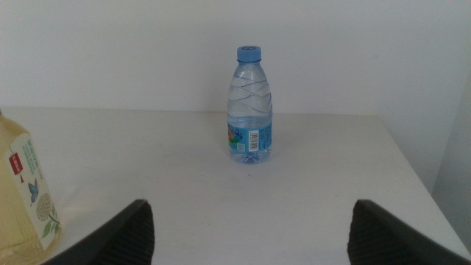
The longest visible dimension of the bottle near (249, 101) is 168 mm.
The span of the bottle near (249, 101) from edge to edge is 63 mm.
